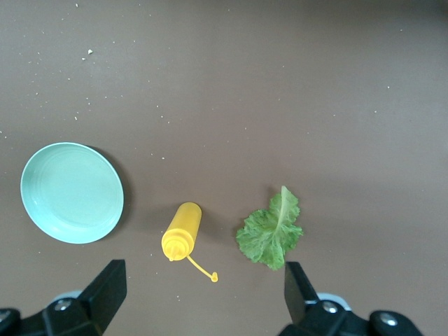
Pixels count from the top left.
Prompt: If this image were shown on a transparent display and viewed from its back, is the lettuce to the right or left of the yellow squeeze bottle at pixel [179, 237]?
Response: left

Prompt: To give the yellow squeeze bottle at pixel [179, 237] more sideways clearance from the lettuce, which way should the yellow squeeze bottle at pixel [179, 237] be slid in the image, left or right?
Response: left

